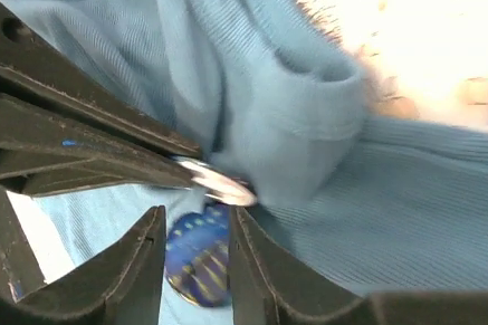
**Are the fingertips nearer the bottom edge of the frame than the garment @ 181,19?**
Yes.

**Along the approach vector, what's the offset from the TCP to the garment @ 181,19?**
7.6 cm.

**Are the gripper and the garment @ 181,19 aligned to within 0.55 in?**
No

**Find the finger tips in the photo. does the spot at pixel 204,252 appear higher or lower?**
Lower.

